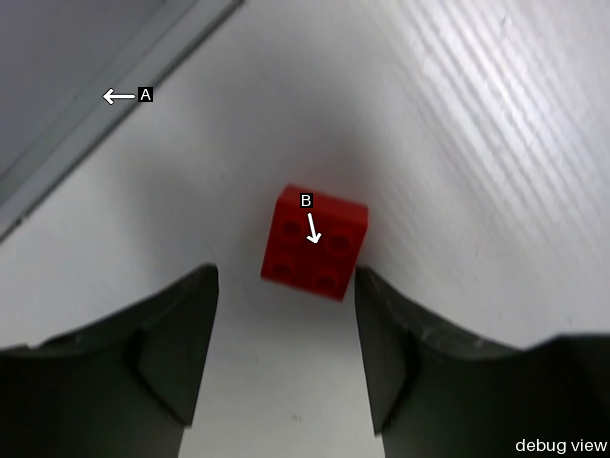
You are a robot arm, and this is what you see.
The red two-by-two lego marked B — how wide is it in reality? 3.1 cm
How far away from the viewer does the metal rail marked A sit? 14.5 cm
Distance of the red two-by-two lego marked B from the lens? 12.7 cm
